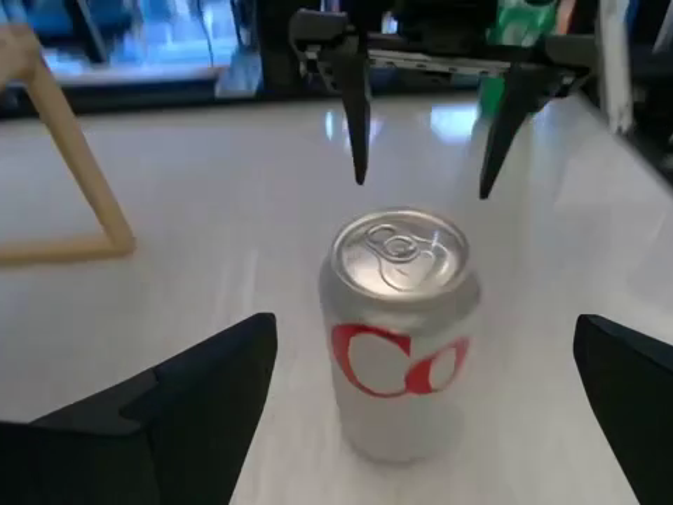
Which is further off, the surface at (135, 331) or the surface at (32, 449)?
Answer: surface at (135, 331)
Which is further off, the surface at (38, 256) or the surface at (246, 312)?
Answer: surface at (38, 256)
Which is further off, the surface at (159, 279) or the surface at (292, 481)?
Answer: surface at (159, 279)
